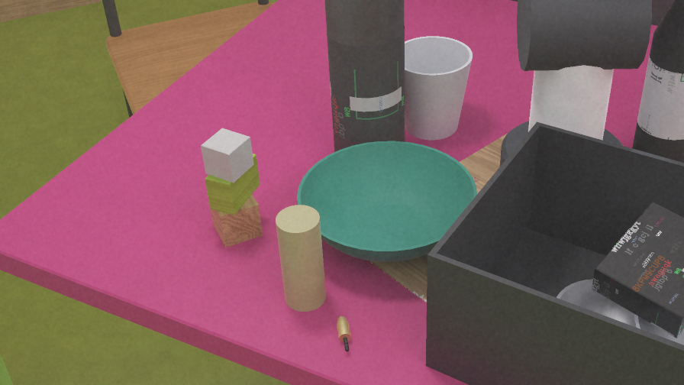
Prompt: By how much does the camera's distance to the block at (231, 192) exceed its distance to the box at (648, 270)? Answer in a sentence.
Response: The depth gap between the box at (648, 270) and the farther block at (231, 192) is 157 millimeters.

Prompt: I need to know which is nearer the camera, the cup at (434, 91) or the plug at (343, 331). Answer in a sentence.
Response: Comparing the cup at (434, 91) and the plug at (343, 331), the smaller distance from the camera belongs to the plug.

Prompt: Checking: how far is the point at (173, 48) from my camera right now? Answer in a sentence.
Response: In camera coordinates, the point at (173, 48) has a depth of 2084 millimeters.

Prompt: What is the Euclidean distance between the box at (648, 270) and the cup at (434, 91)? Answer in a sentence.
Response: A straight line from the box at (648, 270) to the cup at (434, 91) would be 342 millimeters long.

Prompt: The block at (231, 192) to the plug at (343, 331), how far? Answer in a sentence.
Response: The segment joining the block at (231, 192) and the plug at (343, 331) has a length of 170 millimeters.

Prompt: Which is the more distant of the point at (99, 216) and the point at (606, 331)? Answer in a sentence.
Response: Measured from the camera, the farther of the point at (99, 216) and the point at (606, 331) is the point at (99, 216).

